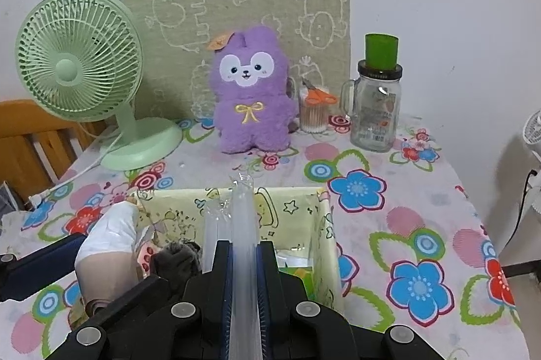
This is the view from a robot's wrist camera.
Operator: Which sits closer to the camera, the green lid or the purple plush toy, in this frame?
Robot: The green lid
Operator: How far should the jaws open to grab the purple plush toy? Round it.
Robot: About 12 cm
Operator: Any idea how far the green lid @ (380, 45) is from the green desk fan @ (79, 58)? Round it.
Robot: About 43 cm
